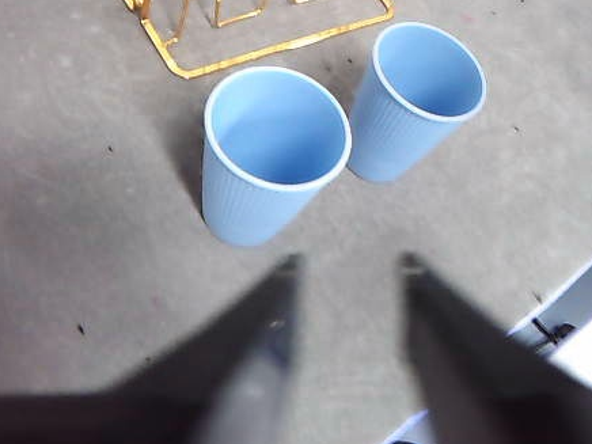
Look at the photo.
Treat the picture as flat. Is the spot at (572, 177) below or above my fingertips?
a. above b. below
a.

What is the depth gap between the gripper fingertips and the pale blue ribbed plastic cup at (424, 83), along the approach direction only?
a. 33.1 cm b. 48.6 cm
a.

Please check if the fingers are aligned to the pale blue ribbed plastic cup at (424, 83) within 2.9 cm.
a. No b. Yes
a.

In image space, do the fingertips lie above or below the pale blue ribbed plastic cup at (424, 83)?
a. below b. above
a.

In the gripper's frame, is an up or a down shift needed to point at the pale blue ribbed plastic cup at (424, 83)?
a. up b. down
b.

